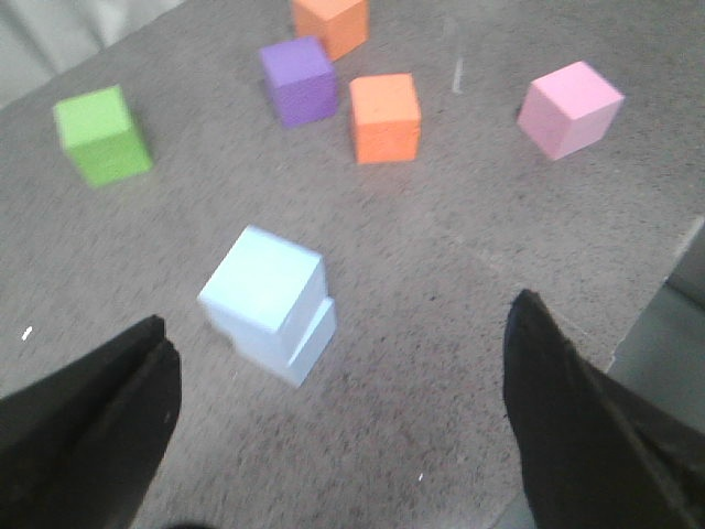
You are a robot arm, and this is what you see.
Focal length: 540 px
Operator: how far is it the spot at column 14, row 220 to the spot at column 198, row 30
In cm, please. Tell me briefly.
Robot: Around 30.8 cm.
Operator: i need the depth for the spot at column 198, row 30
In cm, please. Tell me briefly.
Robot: Roughly 66.3 cm.
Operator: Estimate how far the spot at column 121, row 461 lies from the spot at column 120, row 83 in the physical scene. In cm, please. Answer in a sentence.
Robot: It comes to 61.5 cm.
